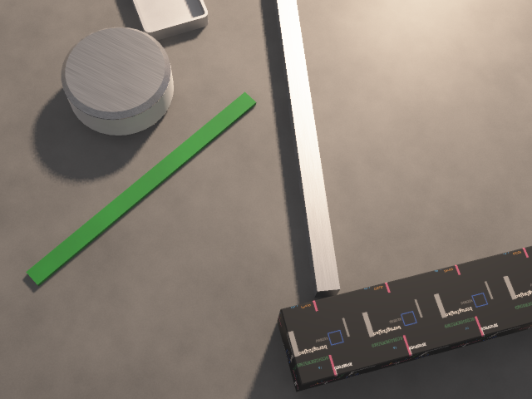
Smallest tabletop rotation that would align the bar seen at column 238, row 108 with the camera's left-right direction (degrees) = 45°
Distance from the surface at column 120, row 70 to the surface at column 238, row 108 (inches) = 3.8 in
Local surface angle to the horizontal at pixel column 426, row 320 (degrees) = 0°
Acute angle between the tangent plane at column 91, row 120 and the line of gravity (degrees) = 0°
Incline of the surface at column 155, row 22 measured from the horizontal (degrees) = 0°
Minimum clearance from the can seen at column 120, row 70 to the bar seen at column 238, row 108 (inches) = 1.1 in
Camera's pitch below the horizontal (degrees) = 67°
